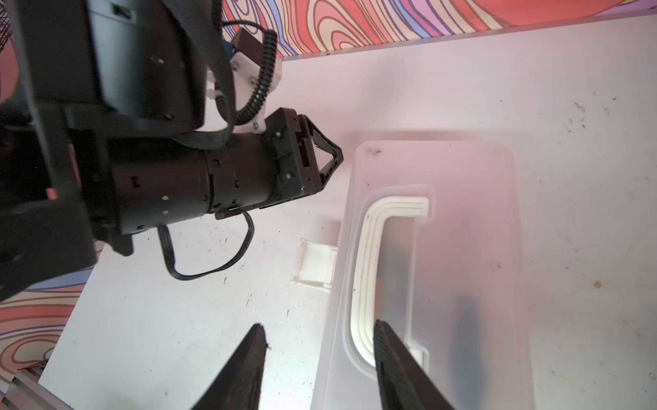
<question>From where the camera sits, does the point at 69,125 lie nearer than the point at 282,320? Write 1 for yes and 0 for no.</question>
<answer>1</answer>
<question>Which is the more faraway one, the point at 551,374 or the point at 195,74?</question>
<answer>The point at 551,374</answer>
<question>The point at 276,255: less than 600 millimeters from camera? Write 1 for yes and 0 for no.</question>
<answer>1</answer>
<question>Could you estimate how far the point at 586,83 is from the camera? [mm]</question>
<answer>Roughly 324 millimeters</answer>
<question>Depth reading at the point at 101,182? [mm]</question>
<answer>Roughly 113 millimeters</answer>
